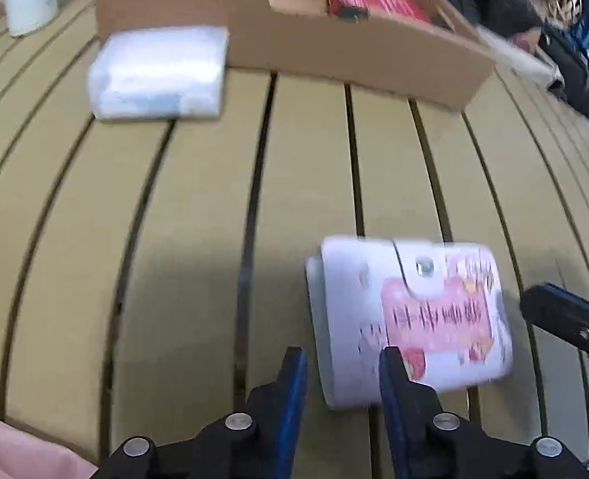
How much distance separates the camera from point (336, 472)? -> 12.1 cm
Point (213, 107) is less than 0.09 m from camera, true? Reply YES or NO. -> NO
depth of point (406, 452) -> 6.7 cm
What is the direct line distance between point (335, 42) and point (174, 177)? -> 14.5 cm
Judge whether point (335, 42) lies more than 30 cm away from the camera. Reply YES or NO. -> NO
